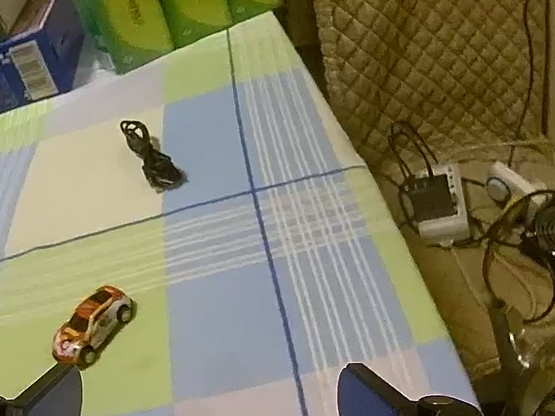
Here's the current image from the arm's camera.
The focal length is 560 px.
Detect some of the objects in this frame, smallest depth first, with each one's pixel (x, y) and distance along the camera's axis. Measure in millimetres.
orange toy car: [79, 342]; 352 mm
black cable bundle: [159, 169]; 463 mm
white power strip: [446, 226]; 736 mm
white power strip: [502, 183]; 748 mm
black power adapter: [431, 197]; 758 mm

